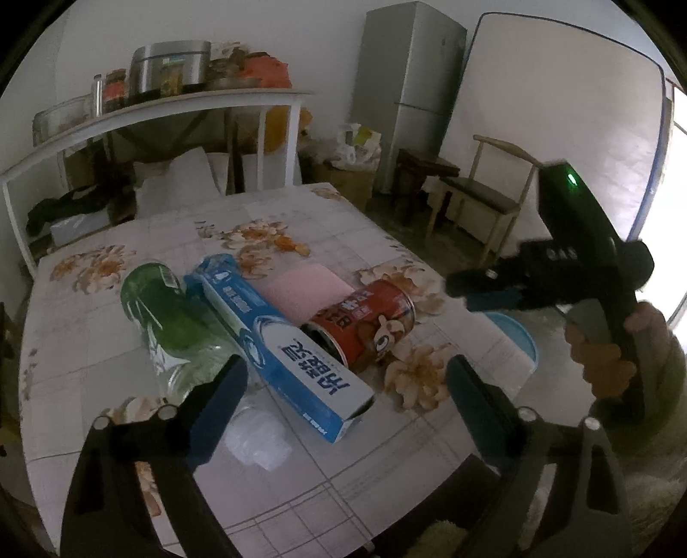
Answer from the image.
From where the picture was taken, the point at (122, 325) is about 226 millimetres away.
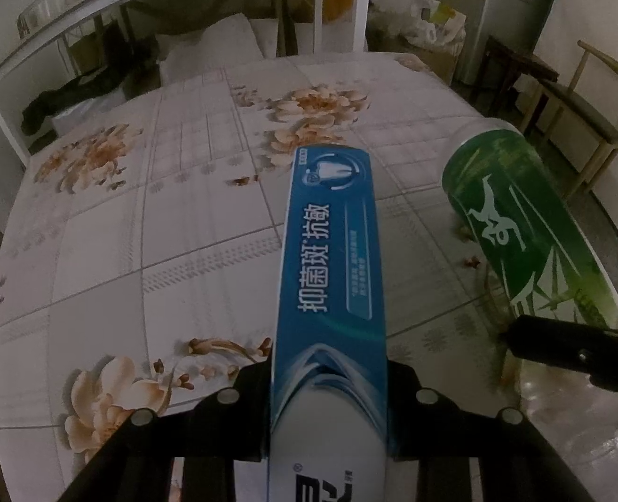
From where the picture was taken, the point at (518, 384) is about 127 millimetres away.
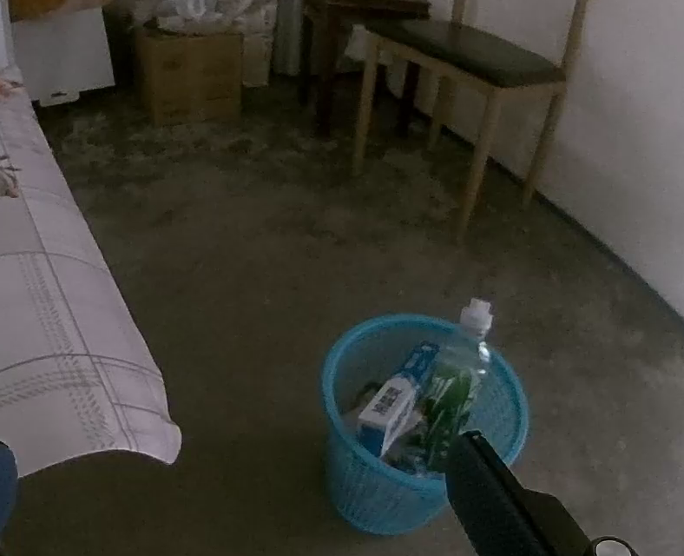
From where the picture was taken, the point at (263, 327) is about 930 millimetres away.
